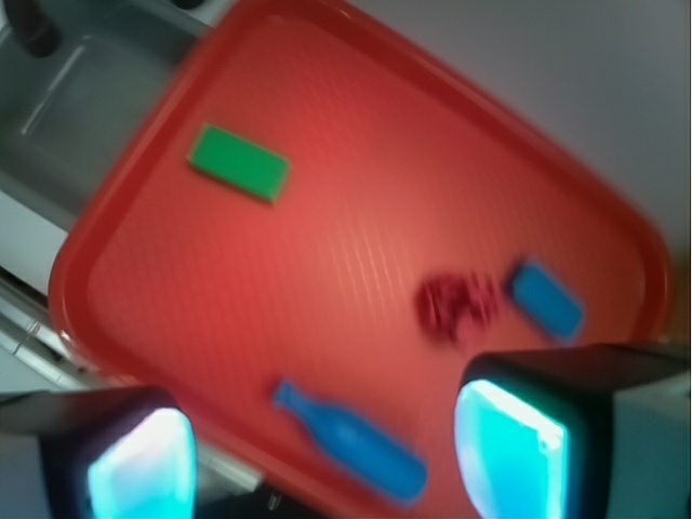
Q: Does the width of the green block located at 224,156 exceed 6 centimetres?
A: No
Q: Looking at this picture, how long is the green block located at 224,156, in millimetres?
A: 62 millimetres
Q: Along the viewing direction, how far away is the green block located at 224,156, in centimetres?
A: 22.9 centimetres
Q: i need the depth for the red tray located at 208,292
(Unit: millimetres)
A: 234 millimetres
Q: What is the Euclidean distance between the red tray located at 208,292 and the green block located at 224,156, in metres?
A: 0.089 metres
